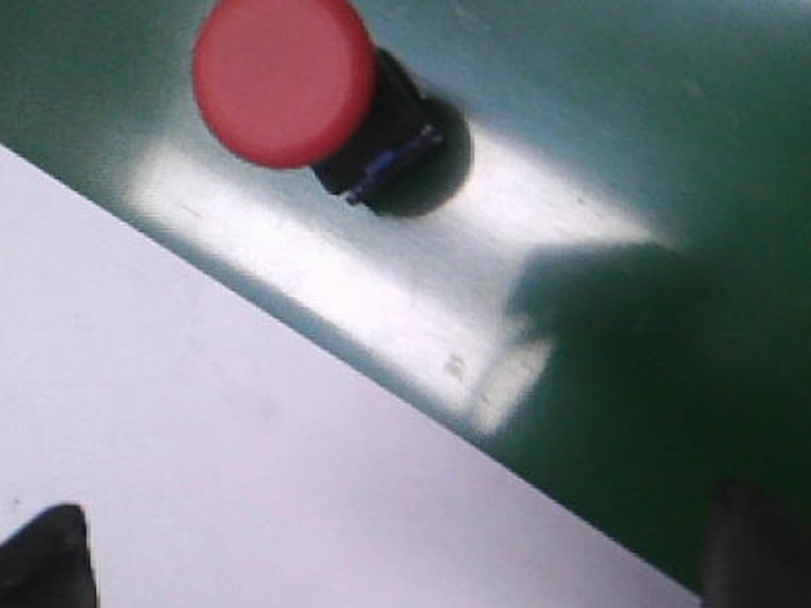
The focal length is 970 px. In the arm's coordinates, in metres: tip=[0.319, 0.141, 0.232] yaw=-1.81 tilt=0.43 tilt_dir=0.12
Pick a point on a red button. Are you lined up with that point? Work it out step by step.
Red button: at (284, 52)
Where the gripper would land: (497, 444)
Error right in the image ≈ -0.032 m
Error up in the image ≈ 0.084 m
Image right, in the arm's axes = (cos(yaw), sin(yaw)) = (cos(-1.81), sin(-1.81)) = (-0.237, -0.972)
Image up, in the arm's axes = (-sin(yaw), cos(yaw)) = (0.972, -0.237)
Move = error right * image right + error up * image up = -0.032 * (-0.237, -0.972) + 0.084 * (0.972, -0.237) = (0.089, 0.011) m
Goal = tip + move = (0.319, 0.141) + (0.089, 0.011) = (0.408, 0.152) m
Distance to move = sqrt(0.089^2 + 0.011^2) = 0.090 m
Lined up (within 0.02 m)? 0.090 >= 0.02, so no
